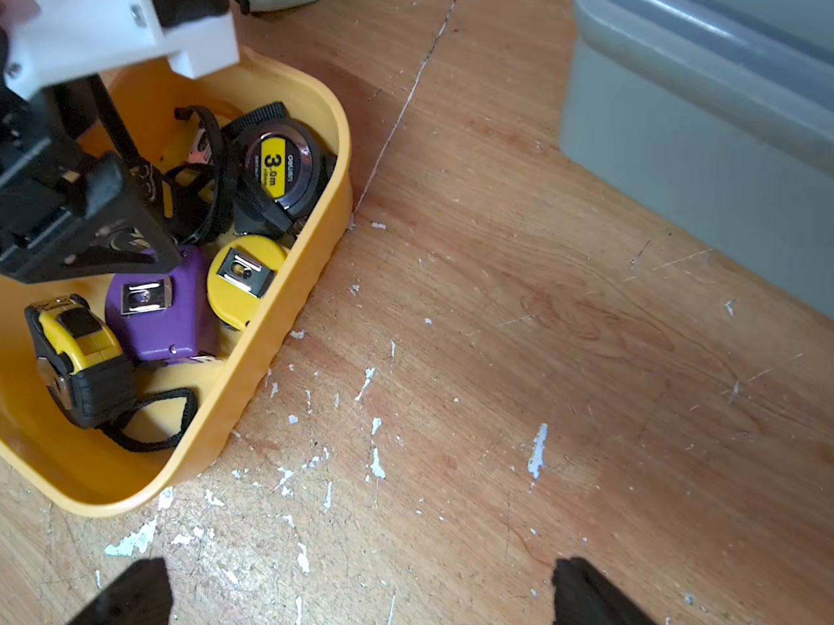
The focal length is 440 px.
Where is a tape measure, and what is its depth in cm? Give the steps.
Pixel: (248, 263)
Opposite edges: (218, 315), (262, 236)
Size in pixels = sqrt((262 - 218)^2 + (315 - 236)^2) = 90 px
Actual size ≈ 5.2 cm
Depth = focal length * actual size / size in pixels = 440 * 5.2 / 90 = 25.4 cm
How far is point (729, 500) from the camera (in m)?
0.218
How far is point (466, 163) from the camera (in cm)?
28.3
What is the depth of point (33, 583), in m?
0.276
